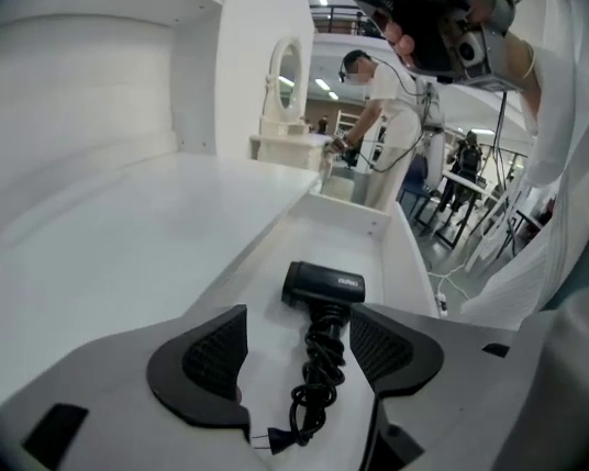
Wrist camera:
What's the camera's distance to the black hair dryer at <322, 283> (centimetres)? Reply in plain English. That's 22.5cm.
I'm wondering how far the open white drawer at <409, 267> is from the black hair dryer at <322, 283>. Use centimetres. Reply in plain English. Best guess: 14.4cm.
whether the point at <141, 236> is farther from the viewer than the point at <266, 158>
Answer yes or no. No
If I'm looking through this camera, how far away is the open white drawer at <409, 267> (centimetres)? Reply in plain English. About 23.3cm from the camera.
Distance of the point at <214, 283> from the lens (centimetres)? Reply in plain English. About 13.7cm.
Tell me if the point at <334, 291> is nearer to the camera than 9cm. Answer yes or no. No
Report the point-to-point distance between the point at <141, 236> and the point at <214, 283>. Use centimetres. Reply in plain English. Around 12.6cm, point to point.
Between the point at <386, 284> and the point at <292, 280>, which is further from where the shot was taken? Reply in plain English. Probably the point at <386, 284>.
